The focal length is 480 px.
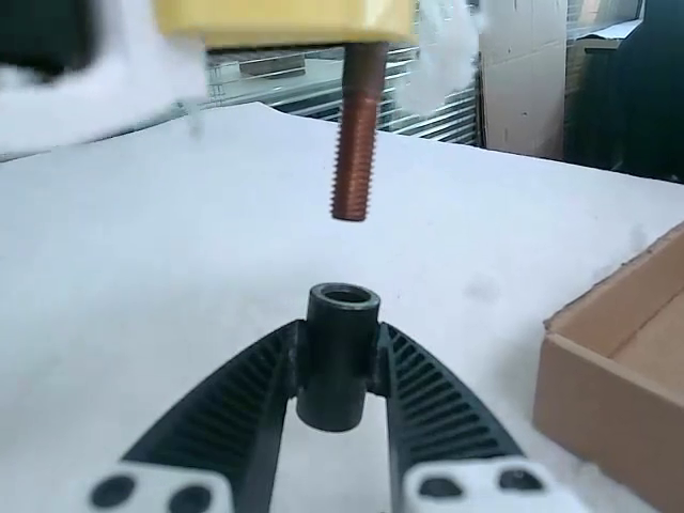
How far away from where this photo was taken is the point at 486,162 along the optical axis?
42.9cm

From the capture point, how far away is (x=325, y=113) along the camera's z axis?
2.858 ft

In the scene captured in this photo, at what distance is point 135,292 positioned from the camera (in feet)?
0.900

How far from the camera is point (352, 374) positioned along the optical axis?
12.2 centimetres

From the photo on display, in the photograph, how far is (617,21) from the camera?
1.326 m

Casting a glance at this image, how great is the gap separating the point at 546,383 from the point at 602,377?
0.071ft

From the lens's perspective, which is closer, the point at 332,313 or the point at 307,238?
the point at 332,313

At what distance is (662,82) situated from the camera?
0.492 metres

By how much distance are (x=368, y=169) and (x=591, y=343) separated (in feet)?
0.421

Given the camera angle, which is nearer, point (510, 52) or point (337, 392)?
point (337, 392)

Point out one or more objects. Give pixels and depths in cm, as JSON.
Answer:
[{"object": "sleeve", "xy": [339, 358], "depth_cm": 12.0}]

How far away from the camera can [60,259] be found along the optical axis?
0.314 m

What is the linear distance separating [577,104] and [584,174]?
2.979 ft

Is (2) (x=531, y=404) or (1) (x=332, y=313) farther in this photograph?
(2) (x=531, y=404)

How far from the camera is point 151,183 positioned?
434 mm

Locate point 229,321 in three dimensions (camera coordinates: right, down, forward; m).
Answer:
(-0.063, 0.033, 0.246)

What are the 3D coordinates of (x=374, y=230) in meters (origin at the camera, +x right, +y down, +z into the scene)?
(0.014, -0.018, 0.326)

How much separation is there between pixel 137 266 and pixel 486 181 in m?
0.268
